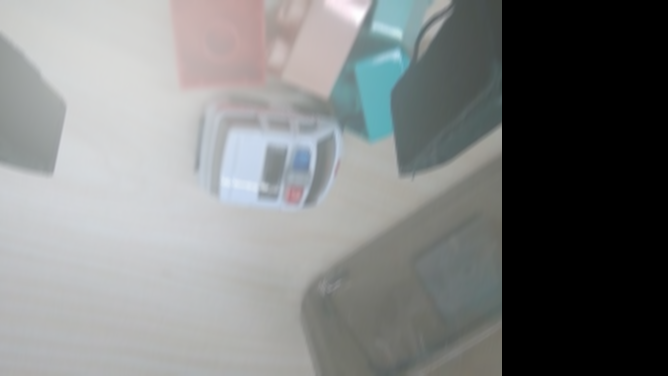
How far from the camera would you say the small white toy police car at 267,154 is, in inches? 4.7 inches
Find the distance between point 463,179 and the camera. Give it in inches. 7.3 inches
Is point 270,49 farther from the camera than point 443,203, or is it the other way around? point 443,203
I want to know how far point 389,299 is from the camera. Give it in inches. 8.2 inches
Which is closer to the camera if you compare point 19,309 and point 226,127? point 226,127
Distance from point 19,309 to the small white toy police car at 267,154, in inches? 5.9 inches
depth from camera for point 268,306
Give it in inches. 7.8 inches
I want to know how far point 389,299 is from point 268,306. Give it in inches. 3.0 inches
